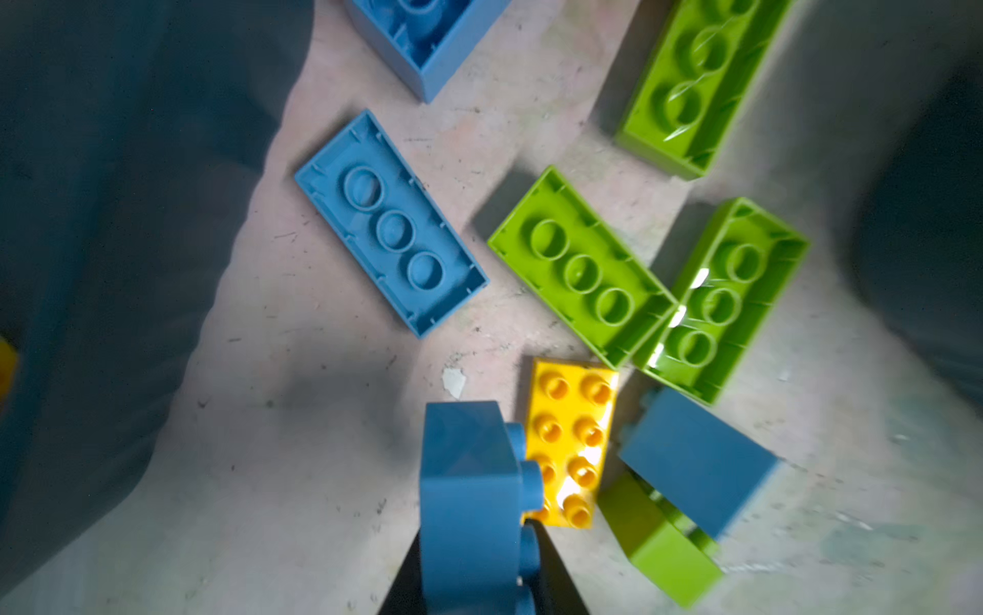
1. Left or right: in which direction does the small lime green brick at (670, 549) need to move to be horizontally centred, with the camera kept still?
a. right b. left
b
2. Quick check: is the small lime green brick at (670, 549) less than 1.2 cm wide?
a. No b. Yes
a
3. Would a person carrying the small blue lego at (684, 451) over to the blue brick at (363, 188) have to move it toward the right or the left side of the photo?
a. left b. right
a
4. Which horizontal direction does the blue brick at (363, 188) take toward the yellow brick at (571, 398) in this image, right or left?
a. left b. right
b
5. Up or down in the image: which way must the yellow brick at (571, 398) move to reach the small lime green brick at (670, 549)?
a. down b. up
a
